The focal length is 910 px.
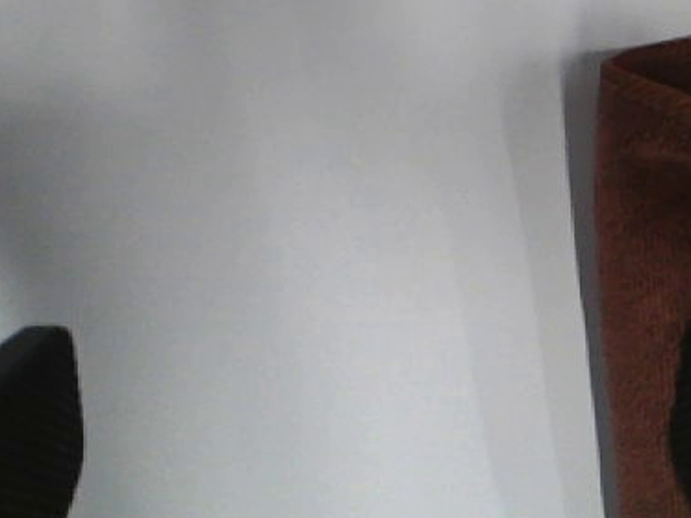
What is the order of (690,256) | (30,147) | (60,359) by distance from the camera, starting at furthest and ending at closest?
(690,256) → (30,147) → (60,359)

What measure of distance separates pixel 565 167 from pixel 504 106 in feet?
0.07

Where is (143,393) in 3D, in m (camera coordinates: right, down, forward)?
(-0.046, 0.030, 0.217)

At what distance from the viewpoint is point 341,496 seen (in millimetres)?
234

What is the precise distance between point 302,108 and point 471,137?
0.138 ft

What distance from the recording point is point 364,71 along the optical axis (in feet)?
0.68

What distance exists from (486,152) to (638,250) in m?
0.05

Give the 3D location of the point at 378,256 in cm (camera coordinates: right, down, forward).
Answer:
(0.8, -0.1, 22.0)

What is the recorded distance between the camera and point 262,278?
0.22 m

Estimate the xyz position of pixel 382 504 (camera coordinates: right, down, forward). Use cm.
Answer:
(0.9, 6.0, 23.7)

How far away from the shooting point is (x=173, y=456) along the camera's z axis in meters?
0.22

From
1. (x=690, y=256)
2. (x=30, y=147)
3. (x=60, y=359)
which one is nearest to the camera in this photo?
(x=60, y=359)

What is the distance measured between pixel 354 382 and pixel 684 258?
8.9 cm

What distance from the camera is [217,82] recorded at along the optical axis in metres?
0.20

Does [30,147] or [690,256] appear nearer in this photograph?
[30,147]

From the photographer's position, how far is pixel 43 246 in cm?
20.3

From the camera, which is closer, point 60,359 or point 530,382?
point 60,359

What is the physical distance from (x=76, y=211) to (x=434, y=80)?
8.6 centimetres

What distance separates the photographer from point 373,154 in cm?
21.4

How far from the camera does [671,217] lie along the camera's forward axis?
8.92 inches

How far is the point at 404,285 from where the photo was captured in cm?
22.4

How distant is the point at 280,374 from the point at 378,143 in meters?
0.06

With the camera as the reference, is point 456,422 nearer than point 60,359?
No
